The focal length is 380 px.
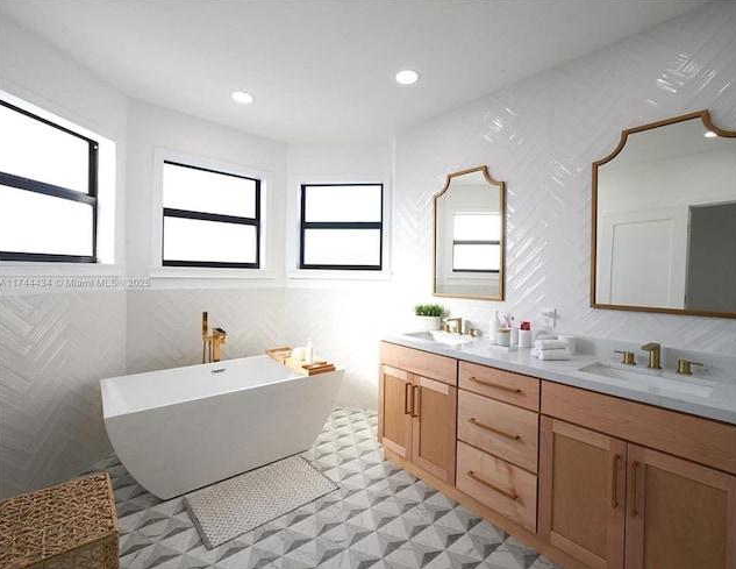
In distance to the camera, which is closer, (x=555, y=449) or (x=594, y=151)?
(x=555, y=449)

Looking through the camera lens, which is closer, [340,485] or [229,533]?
[229,533]

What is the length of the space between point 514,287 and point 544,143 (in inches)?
37.1

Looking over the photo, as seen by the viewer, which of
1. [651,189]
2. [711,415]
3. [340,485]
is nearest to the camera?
[711,415]

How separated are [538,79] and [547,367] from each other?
5.95 ft

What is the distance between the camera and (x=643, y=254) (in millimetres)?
1986

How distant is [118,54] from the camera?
2277mm

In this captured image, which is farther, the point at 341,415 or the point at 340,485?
the point at 341,415

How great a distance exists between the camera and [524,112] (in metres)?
2.48

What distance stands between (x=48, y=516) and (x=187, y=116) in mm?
2906

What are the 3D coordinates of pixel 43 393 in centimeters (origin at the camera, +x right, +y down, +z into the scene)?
(-195, 66, 226)

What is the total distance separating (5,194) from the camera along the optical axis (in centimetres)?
216

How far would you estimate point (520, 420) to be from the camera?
1882mm

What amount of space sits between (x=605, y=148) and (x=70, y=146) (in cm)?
341

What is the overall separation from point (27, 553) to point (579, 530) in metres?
2.18

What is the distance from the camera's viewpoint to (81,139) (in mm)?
2666

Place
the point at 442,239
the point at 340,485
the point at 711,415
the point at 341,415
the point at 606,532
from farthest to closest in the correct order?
1. the point at 341,415
2. the point at 442,239
3. the point at 340,485
4. the point at 606,532
5. the point at 711,415

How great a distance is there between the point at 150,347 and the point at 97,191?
1.25 meters

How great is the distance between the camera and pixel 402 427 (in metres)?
2.57

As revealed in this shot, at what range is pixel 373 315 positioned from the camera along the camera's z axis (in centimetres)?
361

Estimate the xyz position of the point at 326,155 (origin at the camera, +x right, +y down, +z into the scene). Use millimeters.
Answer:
(-421, -1298, 3776)

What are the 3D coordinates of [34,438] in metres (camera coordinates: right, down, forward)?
(-1.95, 0.89, 2.20)

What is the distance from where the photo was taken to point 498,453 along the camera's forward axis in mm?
1982
